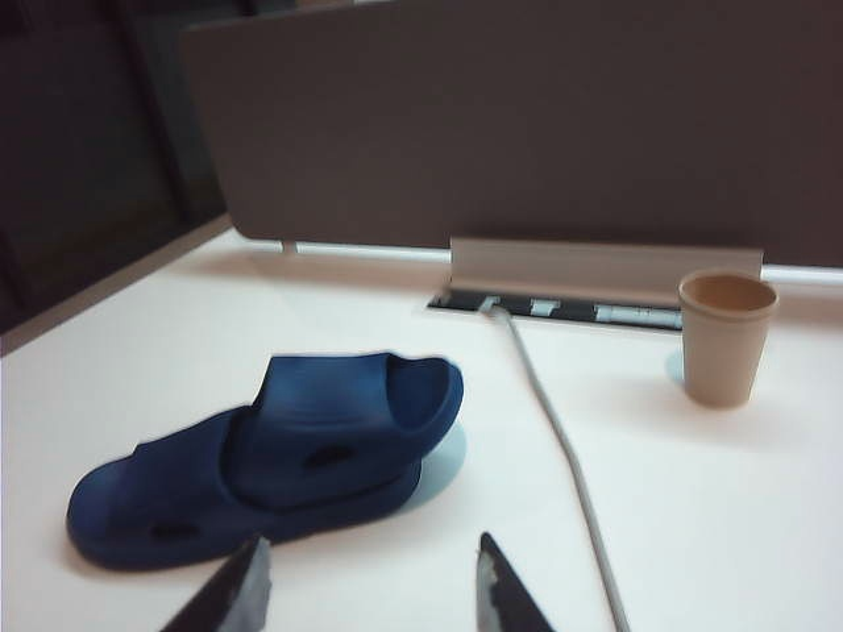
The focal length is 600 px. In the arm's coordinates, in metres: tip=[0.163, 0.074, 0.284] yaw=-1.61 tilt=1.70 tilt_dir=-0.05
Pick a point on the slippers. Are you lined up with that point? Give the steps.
Slippers: pixel (269, 454)
Where the gripper would land, going straight down: below the image
Offset right in the image ≈ -0.131 m
Offset up in the image ≈ 0.266 m
Image right, in the arm's axes = (cos(yaw), sin(yaw)) = (cos(-1.61), sin(-1.61)) = (-0.039, -0.999)
Image up, in the arm's axes = (-sin(yaw), cos(yaw)) = (0.999, -0.039)
Move = offset right × image right + offset up × image up = -0.131 × (-0.039, -0.999) + 0.266 × (0.999, -0.039) = (0.271, 0.120) m
Goal = tip + move = (0.163, 0.074) + (0.271, 0.120) = (0.434, 0.194) m
Distance to move = √(0.271² + 0.120²) = 0.296 m
Lined up (within 0.02 m)? 0.296 ≥ 0.02, so no
